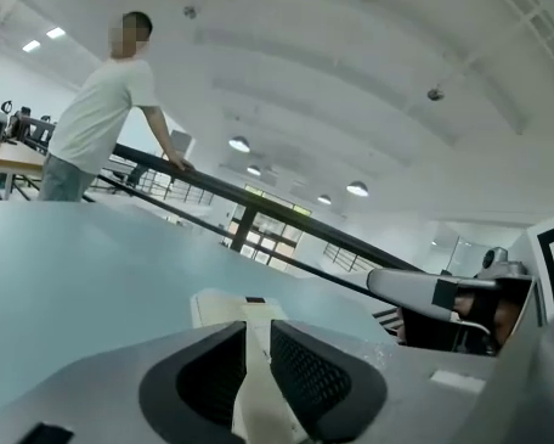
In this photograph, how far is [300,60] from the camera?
8.612ft

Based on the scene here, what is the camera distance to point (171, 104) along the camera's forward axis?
330.9 centimetres

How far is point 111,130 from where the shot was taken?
2.213ft

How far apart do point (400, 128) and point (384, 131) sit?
1.194 ft

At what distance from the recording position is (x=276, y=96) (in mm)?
3792

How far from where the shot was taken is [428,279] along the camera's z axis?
4.91 inches

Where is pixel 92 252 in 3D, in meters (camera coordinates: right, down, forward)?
(-0.409, 0.066, 0.293)

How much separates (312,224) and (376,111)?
11.569ft

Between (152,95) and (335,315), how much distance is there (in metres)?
1.320

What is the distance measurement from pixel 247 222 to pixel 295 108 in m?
4.144

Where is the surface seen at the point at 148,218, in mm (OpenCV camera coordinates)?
(-576, -19, 714)

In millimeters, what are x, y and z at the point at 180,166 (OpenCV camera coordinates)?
(-478, -284, 823)

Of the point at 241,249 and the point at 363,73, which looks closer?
the point at 241,249

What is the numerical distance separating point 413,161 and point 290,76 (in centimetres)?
330.7

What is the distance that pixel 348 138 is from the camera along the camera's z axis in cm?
416.3

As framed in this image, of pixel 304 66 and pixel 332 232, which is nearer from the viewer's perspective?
pixel 332 232

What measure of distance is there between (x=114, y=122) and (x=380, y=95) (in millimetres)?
3744

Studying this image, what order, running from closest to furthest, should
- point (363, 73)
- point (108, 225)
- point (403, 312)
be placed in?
point (403, 312), point (108, 225), point (363, 73)

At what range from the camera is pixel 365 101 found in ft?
9.713

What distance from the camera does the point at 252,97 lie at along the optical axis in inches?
160.30

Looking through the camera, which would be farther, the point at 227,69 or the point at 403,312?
the point at 227,69

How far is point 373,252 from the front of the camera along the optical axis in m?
0.877

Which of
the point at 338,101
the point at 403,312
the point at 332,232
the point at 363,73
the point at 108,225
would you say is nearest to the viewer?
the point at 403,312
